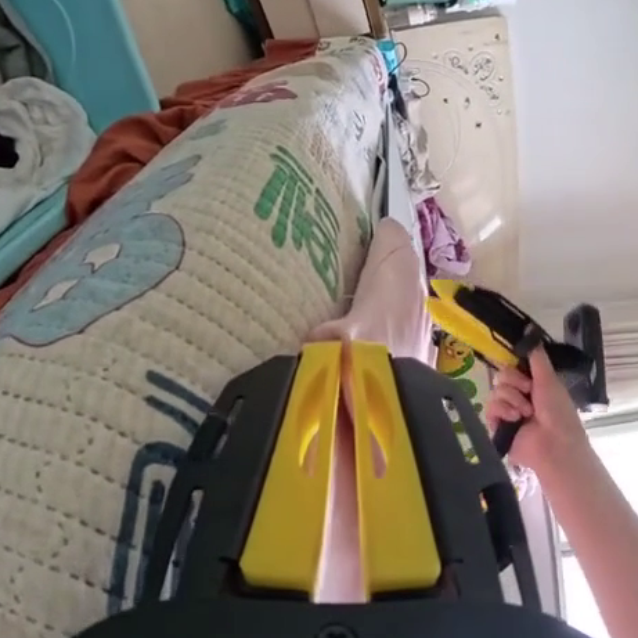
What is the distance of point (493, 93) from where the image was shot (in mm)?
1670

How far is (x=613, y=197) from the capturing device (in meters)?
1.926

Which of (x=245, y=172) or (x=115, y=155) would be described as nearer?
(x=245, y=172)

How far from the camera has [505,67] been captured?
1.584 metres

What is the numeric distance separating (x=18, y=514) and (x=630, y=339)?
2887 mm

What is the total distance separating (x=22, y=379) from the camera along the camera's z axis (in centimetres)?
10.5

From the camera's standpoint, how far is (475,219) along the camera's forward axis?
214.3cm

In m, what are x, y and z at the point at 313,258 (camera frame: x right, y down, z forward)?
(-0.004, -0.037, 0.238)

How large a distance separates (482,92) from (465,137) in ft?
0.844

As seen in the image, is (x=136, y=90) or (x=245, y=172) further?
(x=136, y=90)

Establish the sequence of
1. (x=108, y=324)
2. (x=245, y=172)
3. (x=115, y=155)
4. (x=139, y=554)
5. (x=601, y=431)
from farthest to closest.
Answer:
(x=601, y=431) → (x=115, y=155) → (x=245, y=172) → (x=108, y=324) → (x=139, y=554)

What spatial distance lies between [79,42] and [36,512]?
1.621 feet

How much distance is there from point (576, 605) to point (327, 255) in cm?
233.0

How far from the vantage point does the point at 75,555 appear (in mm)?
76

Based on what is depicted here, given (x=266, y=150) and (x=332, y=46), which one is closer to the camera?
(x=266, y=150)

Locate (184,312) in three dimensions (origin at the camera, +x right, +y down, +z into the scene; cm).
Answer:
(-5.2, -0.3, 14.7)

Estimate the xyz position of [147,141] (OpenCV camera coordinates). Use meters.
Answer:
(-0.180, -0.185, 0.364)

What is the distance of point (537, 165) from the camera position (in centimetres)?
193.0

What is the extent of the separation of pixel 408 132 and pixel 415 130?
128 mm

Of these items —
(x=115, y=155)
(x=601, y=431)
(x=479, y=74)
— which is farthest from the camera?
(x=601, y=431)

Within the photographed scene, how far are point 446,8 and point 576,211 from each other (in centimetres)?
144.9

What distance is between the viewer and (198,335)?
0.144 meters

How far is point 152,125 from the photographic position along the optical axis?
37.0 cm
